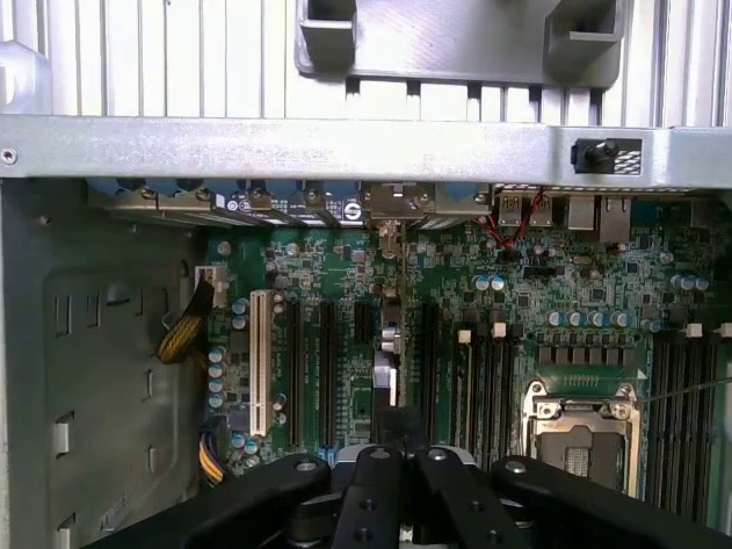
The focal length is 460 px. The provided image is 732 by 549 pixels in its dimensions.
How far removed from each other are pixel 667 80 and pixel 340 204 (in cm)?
25.5

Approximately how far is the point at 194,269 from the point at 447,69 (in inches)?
7.85

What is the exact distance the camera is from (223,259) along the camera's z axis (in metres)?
0.276

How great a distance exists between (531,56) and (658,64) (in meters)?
0.083

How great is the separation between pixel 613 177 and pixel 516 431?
19.8 cm

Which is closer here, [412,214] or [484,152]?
[484,152]

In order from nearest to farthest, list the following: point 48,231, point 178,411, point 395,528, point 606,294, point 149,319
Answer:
1. point 395,528
2. point 48,231
3. point 149,319
4. point 178,411
5. point 606,294

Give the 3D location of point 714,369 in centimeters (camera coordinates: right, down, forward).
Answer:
(21.5, 5.9, 27.9)

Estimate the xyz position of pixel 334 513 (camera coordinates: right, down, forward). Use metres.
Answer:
(-0.007, 0.053, 0.100)

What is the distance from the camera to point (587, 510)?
0.088 m

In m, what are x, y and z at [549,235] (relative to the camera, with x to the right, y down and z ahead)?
(0.111, -0.024, 0.276)

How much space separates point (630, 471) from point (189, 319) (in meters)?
0.277

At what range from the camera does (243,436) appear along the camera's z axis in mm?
275

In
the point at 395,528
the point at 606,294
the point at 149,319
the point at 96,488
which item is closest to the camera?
the point at 395,528

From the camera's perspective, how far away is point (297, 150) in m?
0.126

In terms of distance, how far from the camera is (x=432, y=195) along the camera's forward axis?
167 millimetres

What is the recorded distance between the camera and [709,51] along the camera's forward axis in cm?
29.1

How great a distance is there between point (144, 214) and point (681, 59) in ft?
1.083

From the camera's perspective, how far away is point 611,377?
28.1cm

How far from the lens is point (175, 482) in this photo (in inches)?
9.97

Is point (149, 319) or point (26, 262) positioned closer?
point (26, 262)

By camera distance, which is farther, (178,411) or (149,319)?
(178,411)

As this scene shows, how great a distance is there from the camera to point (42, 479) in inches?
5.93
